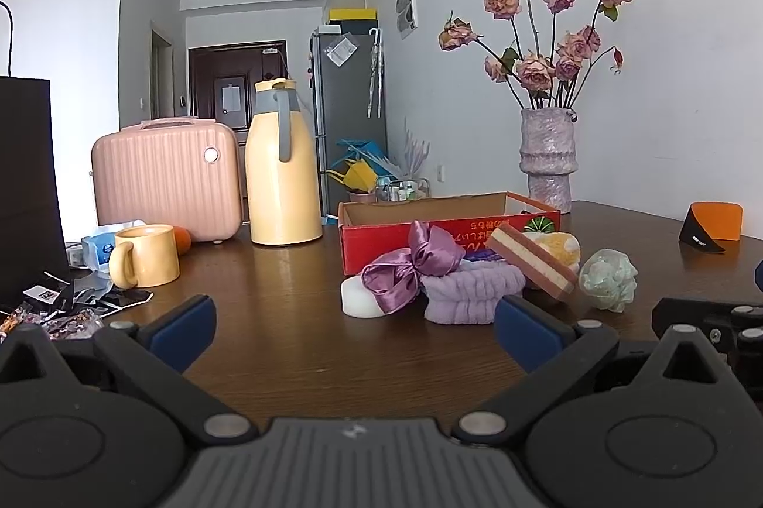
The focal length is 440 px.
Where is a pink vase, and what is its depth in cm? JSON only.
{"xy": [550, 161], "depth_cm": 90.4}
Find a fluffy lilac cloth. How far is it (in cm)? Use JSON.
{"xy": [465, 296], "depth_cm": 41.7}
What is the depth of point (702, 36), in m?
0.619
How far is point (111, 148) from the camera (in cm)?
75.8
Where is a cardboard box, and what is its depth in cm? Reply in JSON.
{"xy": [370, 230], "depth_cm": 59.8}
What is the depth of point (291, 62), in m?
4.930
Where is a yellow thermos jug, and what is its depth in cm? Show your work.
Pixel: (279, 146)
Edges: (245, 164), (315, 159)
Size in pixels = √((315 − 245)² + (164 − 159)²) = 70 px
True size ≈ 13.3 cm
Depth = focal length × true size ÷ size in pixels = 440 × 13.3 ÷ 70 = 83.6 cm
